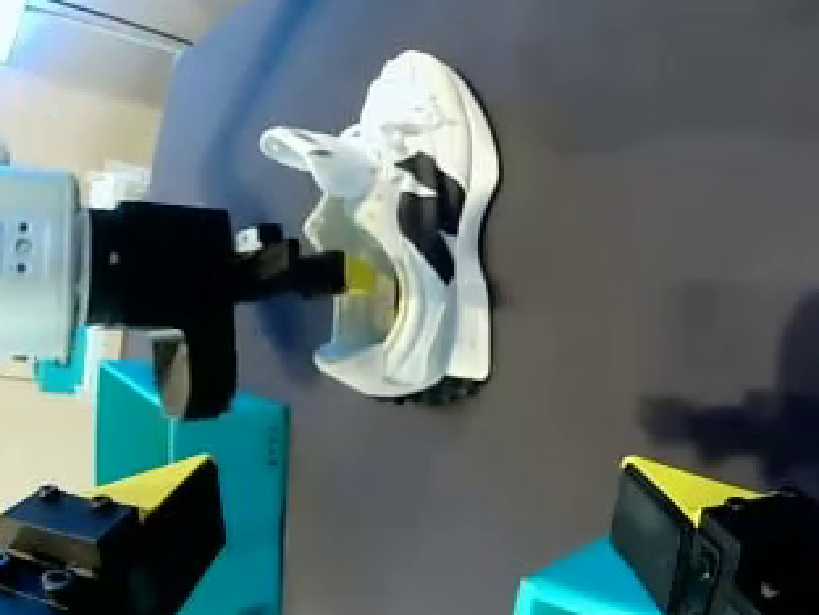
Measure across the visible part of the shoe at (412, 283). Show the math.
Actual size ≈ 24.6 cm
Opposite edges: (366, 98), (442, 399)
Apparent size = √((442 − 366)² + (399 − 98)²) = 310 px
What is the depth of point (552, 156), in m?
0.403
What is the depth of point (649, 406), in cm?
32.2
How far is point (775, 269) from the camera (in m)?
0.277
